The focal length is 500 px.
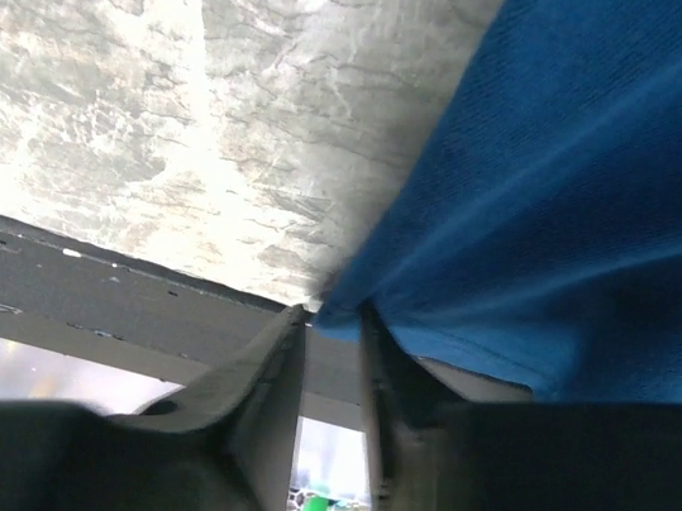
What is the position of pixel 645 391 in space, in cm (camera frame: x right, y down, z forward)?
(7.2, 3.2, 11.6)

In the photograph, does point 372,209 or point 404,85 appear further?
point 372,209

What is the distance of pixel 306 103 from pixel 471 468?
0.071m

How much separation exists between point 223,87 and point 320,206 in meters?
0.035

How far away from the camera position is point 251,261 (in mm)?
141

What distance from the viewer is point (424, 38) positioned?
0.240ft

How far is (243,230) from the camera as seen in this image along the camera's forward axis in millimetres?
128

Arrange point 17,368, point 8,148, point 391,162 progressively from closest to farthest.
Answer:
point 391,162, point 8,148, point 17,368

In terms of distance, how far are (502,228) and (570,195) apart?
0.60 inches

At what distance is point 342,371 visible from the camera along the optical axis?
200 millimetres

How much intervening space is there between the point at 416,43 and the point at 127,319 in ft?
0.530

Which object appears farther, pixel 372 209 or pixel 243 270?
pixel 243 270

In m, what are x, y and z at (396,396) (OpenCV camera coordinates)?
(0.009, 0.023, 0.080)

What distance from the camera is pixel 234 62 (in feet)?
0.274

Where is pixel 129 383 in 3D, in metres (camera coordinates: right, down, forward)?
(-0.119, 0.072, 0.281)

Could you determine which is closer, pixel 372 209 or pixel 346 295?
pixel 372 209

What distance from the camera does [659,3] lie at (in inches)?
2.41

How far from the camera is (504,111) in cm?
7.9

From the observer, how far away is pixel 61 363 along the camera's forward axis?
0.878 feet

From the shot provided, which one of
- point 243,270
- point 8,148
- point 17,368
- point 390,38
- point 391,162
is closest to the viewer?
point 390,38

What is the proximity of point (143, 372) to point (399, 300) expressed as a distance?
0.560ft

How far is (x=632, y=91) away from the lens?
7.1 centimetres

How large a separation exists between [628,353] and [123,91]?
12.5 centimetres
